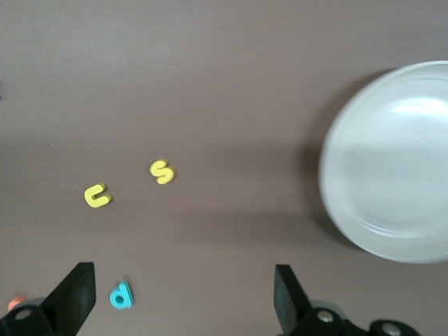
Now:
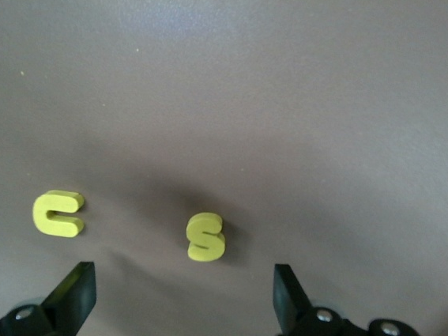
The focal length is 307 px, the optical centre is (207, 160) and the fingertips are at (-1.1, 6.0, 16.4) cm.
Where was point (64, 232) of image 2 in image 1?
[102, 202]
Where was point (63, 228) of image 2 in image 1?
[101, 200]
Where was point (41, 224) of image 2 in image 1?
[91, 203]
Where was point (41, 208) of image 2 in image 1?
[88, 195]
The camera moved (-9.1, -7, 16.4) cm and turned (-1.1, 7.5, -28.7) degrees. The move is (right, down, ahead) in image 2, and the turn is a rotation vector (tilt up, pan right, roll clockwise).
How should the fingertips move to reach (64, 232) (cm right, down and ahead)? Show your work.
In image 1: (102, 202)
Lens distortion: small
With the camera's turn undone = (102, 202) rotated by (1.1, -7.5, 28.7) degrees = (50, 130)
Shift in y = 130 - 232 = -102 px
Pixels from centre = 130 - 160 = -30 px
Depth = (focal length * move down - pixels from centre * move ahead) / shift = (307 * (-7) - (-30) * 16.4) / (-102) = (-2149 - (-492)) / (-102) = -1657 / (-102) = 16.2 cm
Right of the camera = (x - centre x) * depth / focal length = (64 - 207) * 16.2 / 307 = -7.5 cm
Down from the camera = (y - centre y) * depth / focal length = (232 - 160) * 16.2 / 307 = 3.8 cm
From the fingertips = (right, down, depth) - fingertips = (-7.5, 3.8, 16.2) - (-1.1, 6.0, 16.4) = (-6.4, -2.2, -0.2) cm
Between the fingers? no
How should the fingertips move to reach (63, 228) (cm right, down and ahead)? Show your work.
In image 1: (101, 200)
Lens distortion: small
With the camera's turn undone = (101, 200) rotated by (1.1, -7.5, 28.7) degrees = (50, 127)
Shift in y = 127 - 228 = -101 px
Pixels from centre = 127 - 160 = -33 px
Depth = (focal length * move down - pixels from centre * move ahead) / shift = (307 * (-7) - (-33) * 16.4) / (-101) = (-2149 - (-541.2)) / (-101) = -1607.8 / (-101) = 15.9 cm
Right of the camera = (x - centre x) * depth / focal length = (63 - 207) * 15.9 / 307 = -7.5 cm
Down from the camera = (y - centre y) * depth / focal length = (228 - 160) * 15.9 / 307 = 3.5 cm
From the fingertips = (right, down, depth) - fingertips = (-7.5, 3.5, 15.9) - (-1.1, 6.0, 16.4) = (-6.4, -2.5, -0.5) cm
Between the fingers? no
